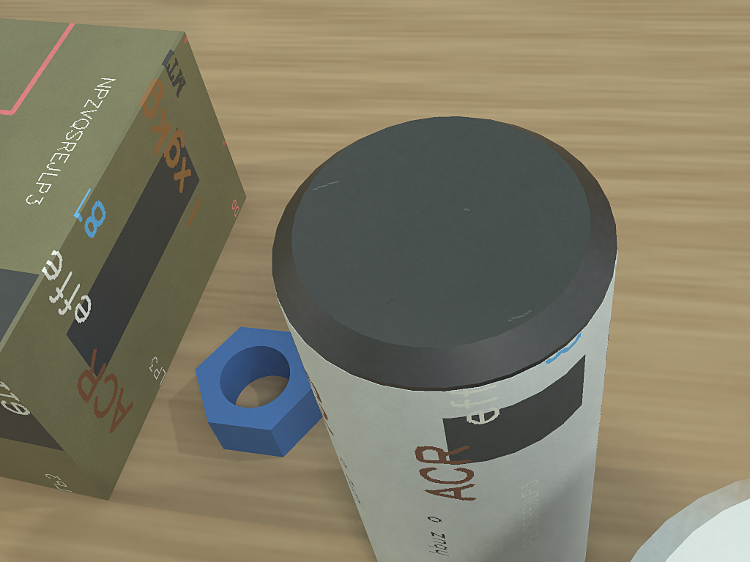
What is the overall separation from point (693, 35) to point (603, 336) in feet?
0.803

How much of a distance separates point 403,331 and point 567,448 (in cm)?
4.5

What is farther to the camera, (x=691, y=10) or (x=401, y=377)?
(x=691, y=10)

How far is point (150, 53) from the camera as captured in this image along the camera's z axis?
0.893 feet

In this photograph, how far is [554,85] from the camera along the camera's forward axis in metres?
0.349

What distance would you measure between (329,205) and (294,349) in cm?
13.1

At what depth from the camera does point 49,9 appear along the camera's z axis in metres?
0.422

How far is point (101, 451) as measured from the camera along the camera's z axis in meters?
0.265

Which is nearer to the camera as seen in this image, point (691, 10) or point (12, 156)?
point (12, 156)

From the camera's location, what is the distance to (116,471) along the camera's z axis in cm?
27.4

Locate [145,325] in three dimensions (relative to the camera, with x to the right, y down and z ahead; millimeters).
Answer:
(-67, 13, 279)

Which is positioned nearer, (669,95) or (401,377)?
(401,377)

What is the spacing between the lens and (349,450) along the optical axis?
164 millimetres

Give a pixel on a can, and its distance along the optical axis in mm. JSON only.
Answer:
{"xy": [455, 334], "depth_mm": 130}

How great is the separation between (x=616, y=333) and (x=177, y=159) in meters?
0.141

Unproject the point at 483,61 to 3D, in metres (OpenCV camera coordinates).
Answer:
(0.041, -0.084, 0.362)

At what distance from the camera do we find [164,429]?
0.285 meters

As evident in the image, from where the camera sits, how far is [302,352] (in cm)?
14.6
